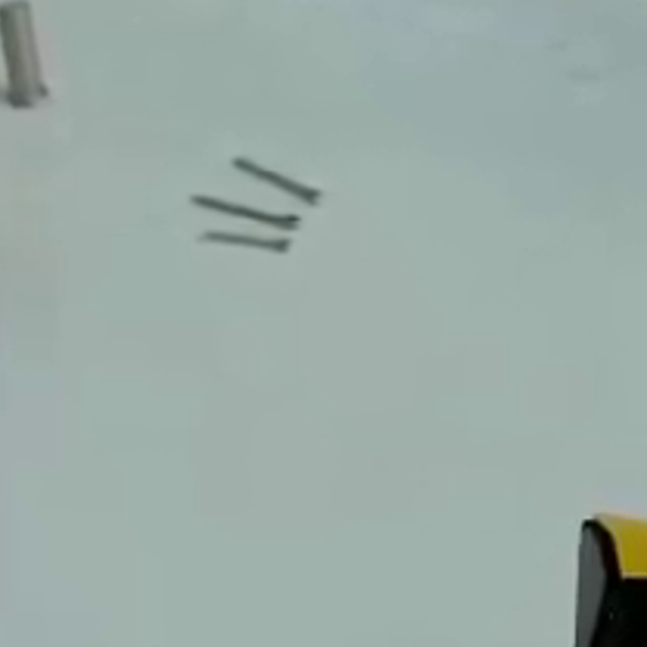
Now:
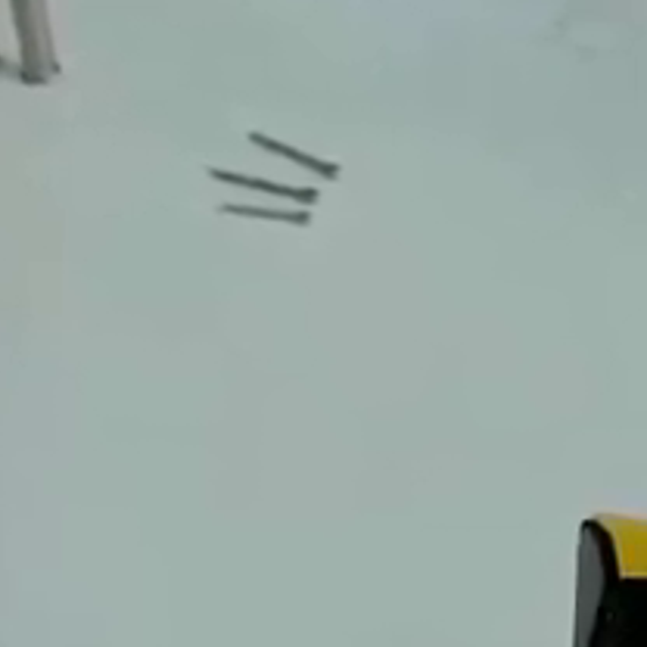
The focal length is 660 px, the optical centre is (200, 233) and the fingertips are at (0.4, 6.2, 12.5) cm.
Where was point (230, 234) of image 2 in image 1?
[218, 258]
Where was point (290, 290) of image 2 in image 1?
[280, 312]
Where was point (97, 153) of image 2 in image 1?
[85, 177]
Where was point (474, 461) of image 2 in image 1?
[460, 478]
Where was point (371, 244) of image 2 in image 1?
[360, 264]
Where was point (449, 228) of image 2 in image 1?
[434, 251]
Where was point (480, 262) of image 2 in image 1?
[465, 285]
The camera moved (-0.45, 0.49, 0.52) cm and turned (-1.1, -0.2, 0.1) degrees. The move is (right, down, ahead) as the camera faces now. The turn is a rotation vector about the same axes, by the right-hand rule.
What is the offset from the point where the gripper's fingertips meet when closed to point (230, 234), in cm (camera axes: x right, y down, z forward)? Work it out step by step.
Match in image 1: (218, 258)
Lens distortion: small
Without the rotation = (218, 258) rotated by (1.1, 0.2, -0.1) degrees = (220, 245)
Shift in y = 245 - 234 = 11 px
Pixels from centre = 245 - 233 = 12 px
Depth = (focal length * move down - pixels from centre * move ahead) / shift = (660 * 0.49 - 12 * 0.52) / 11 = (323.4 - 6.24) / 11 = 317.16 / 11 = 28.8 cm
Right of the camera = (x - centre x) * depth / focal length = (230 - 200) * 28.8 / 660 = 1.3 cm
Down from the camera = (y - centre y) * depth / focal length = (234 - 233) * 28.8 / 660 = 0.0 cm
Offset = (right, down, depth) - fingertips = (1.3, 0.0, 28.8) - (0.4, 6.2, 12.5) = (0.9, -6.2, 16.3) cm
Is that point where the fingertips would close? no
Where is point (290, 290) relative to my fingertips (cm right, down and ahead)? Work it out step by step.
Match in image 1: (280, 312)
Lens distortion: small
Without the rotation = (280, 312) rotated by (1.1, 0.2, -0.1) degrees = (282, 299)
Shift in y = 299 - 290 = 9 px, too small to triangulate
Depth: about 26.0 cm
Right of the camera = (x - centre x) * depth / focal length = (290 - 200) * 26.0 / 660 = 3.5 cm
Down from the camera = (y - centre y) * depth / focal length = (290 - 233) * 26.0 / 660 = 2.2 cm
Offset = (right, down, depth) - fingertips = (3.5, 2.2, 26.0) - (0.4, 6.2, 12.5) = (3.1, -4.0, 13.5) cm
Is that point where the fingertips would close? no
